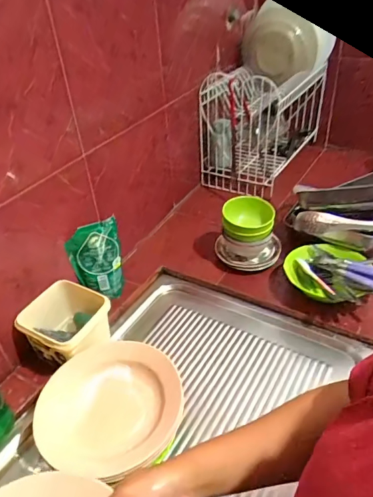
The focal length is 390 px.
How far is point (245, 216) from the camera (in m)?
0.82
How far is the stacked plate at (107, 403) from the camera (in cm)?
62.8
